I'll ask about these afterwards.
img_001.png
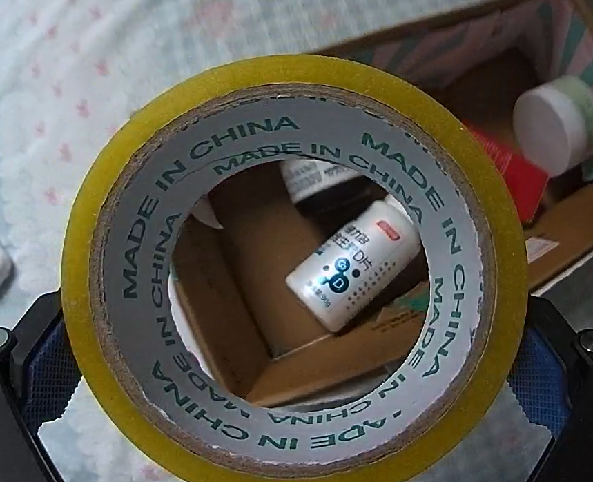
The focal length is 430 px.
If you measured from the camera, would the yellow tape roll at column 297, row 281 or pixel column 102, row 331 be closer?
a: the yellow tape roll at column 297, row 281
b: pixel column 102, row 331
b
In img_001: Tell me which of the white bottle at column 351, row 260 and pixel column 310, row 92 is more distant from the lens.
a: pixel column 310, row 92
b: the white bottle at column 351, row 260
b
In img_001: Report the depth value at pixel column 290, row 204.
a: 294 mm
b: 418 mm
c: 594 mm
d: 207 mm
a
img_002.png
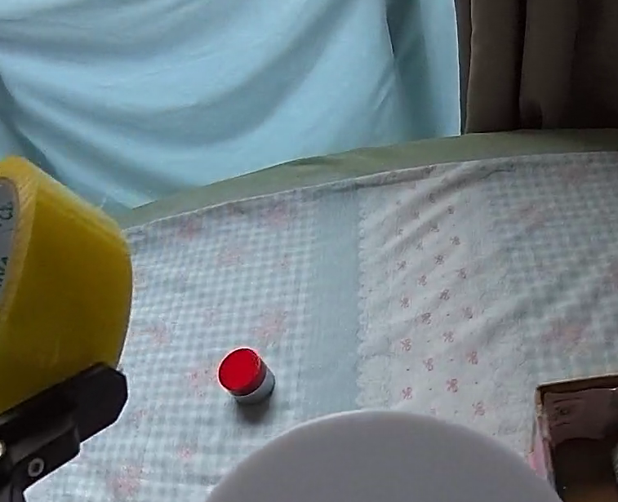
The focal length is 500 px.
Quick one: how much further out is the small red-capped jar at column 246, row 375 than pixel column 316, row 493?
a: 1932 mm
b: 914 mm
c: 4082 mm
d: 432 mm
d
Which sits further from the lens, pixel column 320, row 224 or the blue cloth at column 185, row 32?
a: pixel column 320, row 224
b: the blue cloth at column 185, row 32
b
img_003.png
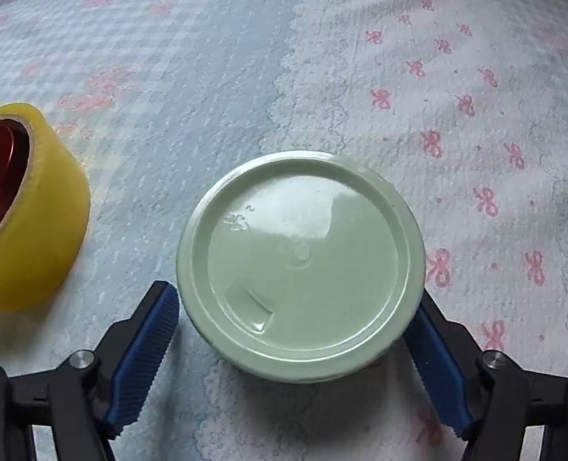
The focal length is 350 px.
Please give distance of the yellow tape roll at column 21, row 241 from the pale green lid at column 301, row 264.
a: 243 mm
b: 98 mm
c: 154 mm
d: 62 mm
b
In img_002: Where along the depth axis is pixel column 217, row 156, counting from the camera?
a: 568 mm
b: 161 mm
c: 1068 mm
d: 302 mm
c
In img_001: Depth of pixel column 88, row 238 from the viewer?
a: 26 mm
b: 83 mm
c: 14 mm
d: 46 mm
b
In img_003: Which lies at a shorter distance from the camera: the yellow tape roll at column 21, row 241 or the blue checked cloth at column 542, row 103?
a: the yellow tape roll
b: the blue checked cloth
a
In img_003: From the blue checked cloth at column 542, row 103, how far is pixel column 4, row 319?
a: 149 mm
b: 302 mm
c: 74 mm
b
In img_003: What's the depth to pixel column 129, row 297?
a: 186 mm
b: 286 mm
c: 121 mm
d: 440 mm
c
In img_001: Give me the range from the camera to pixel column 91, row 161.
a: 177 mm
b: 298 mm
b
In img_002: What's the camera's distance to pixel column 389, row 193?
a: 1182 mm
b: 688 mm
b
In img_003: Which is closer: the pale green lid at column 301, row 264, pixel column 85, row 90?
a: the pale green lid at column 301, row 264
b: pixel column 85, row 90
a
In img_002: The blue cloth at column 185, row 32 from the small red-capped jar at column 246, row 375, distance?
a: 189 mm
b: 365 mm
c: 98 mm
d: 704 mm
d
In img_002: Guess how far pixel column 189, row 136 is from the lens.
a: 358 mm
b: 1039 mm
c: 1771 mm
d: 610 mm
b
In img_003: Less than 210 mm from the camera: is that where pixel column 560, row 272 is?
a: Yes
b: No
a
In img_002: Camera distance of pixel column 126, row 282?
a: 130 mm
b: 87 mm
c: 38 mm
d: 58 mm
a
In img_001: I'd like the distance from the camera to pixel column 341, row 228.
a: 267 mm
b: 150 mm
a
